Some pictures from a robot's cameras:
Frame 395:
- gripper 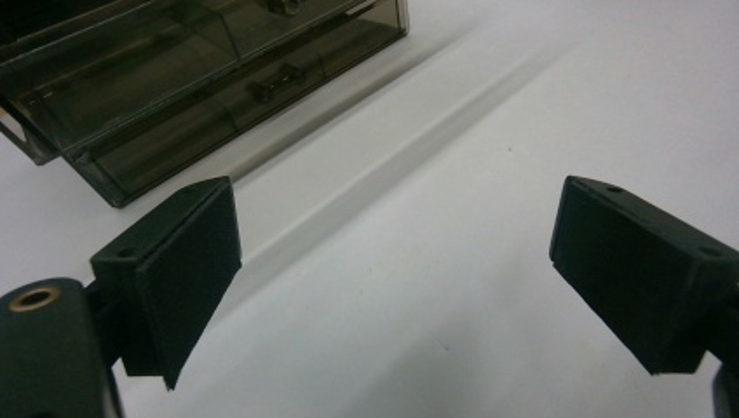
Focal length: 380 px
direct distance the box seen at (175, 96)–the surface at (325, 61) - 9.9 cm
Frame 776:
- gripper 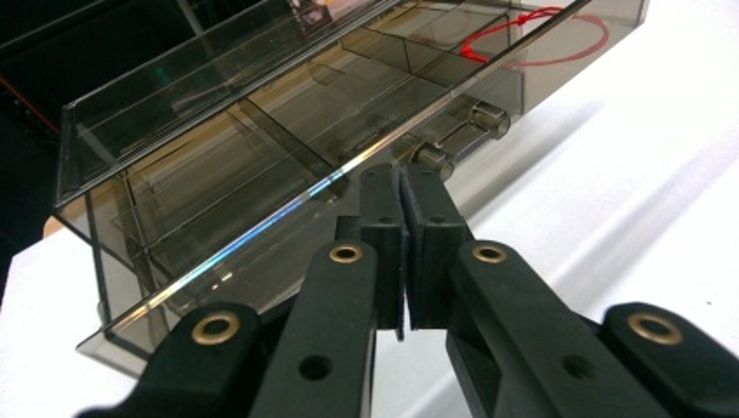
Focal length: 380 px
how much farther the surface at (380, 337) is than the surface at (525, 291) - 11.0 cm
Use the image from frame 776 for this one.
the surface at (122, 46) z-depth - 143.5 cm
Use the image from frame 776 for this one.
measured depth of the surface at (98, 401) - 19.4 cm
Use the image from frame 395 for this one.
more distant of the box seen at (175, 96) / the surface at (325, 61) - the surface at (325, 61)
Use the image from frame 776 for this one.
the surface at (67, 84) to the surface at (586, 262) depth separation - 128.9 cm
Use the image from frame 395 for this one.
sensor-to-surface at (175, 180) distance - 22.3 cm
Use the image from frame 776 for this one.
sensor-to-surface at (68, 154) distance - 16.5 cm
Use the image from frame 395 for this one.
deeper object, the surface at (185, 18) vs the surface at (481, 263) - the surface at (185, 18)
